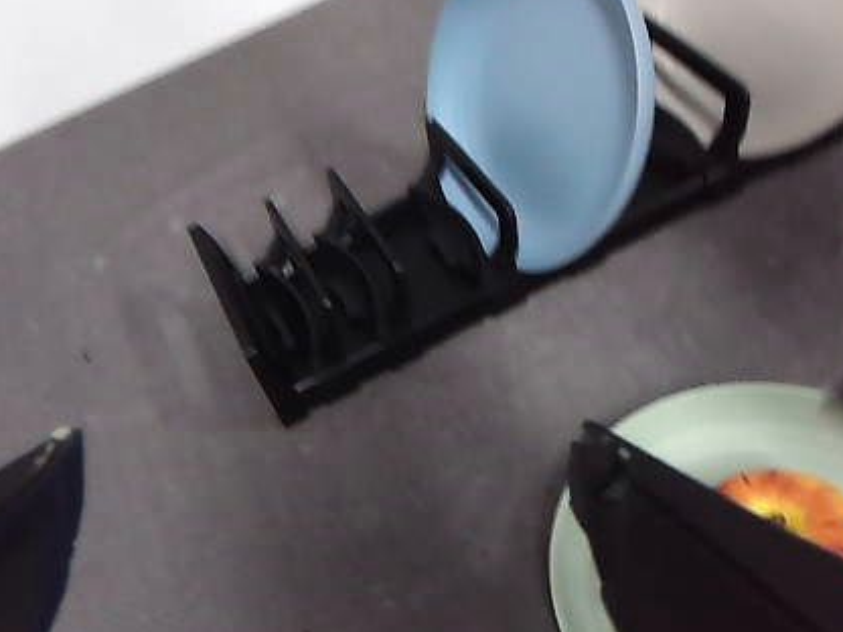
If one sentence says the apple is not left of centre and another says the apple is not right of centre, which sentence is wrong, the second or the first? The second
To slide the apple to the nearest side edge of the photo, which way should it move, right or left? Right
